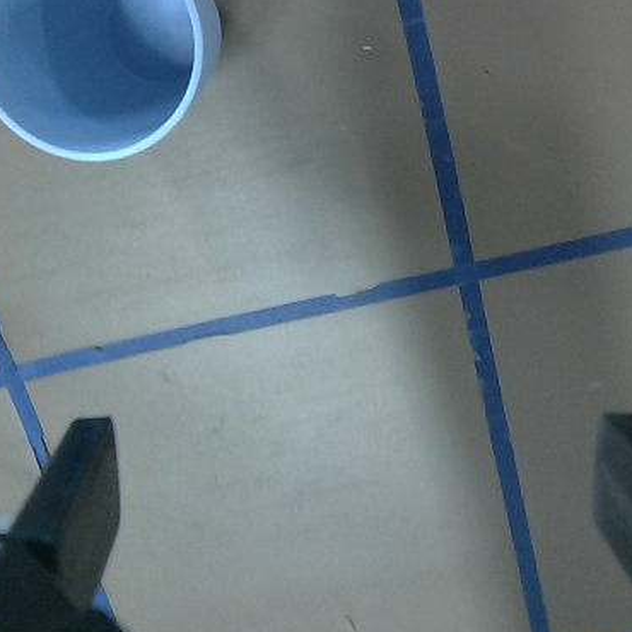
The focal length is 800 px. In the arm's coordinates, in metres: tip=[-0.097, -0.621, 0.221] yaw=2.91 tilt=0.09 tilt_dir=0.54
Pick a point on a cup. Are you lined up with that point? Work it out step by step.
Cup: pixel (91, 29)
Spot straight below the gripper: (361, 193)
Offset right in the image: about -0.118 m
Offset up in the image: about 0.076 m
Image right, in the arm's axes = (cos(yaw), sin(yaw)) = (cos(2.91), sin(2.91)) = (-0.973, 0.230)
Image up, in the arm's axes = (-sin(yaw), cos(yaw)) = (-0.230, -0.973)
Move = offset right * image right + offset up * image up = -0.118 * (-0.973, 0.230) + 0.076 * (-0.230, -0.973) = (0.097, -0.101) m
New position = tip + move = (-0.097, -0.621) + (0.097, -0.101) = (0.000, -0.722) m
Length of the move = sqrt(0.097^2 + (-0.101)^2) = 0.140 m
Lined up (within 0.02 m)? 0.140 >= 0.02, so no
